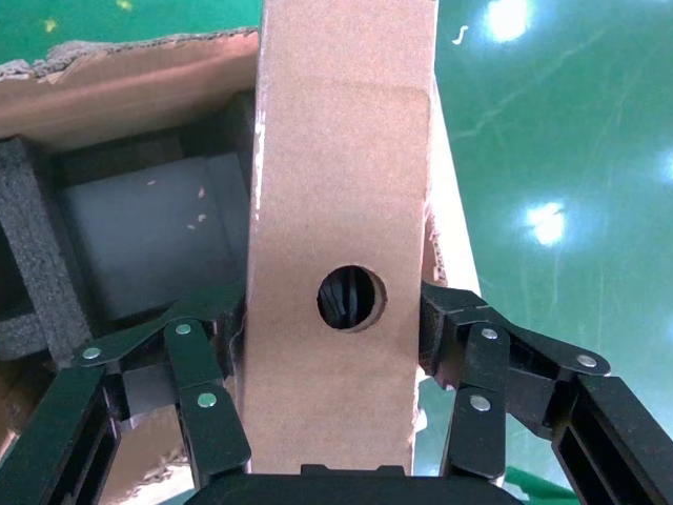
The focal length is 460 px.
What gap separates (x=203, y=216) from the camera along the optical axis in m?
0.56

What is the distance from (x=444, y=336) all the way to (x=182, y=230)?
19.16 inches

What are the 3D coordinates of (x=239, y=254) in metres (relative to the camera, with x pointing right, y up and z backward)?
(-0.125, -0.002, -0.580)

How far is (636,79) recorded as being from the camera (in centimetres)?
74.3

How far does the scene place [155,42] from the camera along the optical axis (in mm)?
311

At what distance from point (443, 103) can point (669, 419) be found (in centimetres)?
72.4

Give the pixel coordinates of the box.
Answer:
[339, 158]

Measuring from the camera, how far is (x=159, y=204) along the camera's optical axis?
0.55m

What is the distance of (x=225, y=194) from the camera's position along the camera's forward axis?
56.3 centimetres

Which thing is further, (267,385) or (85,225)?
(85,225)

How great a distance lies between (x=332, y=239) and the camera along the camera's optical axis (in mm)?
127

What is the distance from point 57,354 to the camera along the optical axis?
0.42 m

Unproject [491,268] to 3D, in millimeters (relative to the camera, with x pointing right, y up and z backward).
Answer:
(229, -25, -701)

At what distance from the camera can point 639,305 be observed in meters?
0.81

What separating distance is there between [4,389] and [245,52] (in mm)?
390

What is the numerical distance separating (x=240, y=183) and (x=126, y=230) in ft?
0.49

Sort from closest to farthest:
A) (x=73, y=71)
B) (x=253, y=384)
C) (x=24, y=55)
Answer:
1. (x=253, y=384)
2. (x=73, y=71)
3. (x=24, y=55)

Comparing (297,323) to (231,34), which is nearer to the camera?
(297,323)
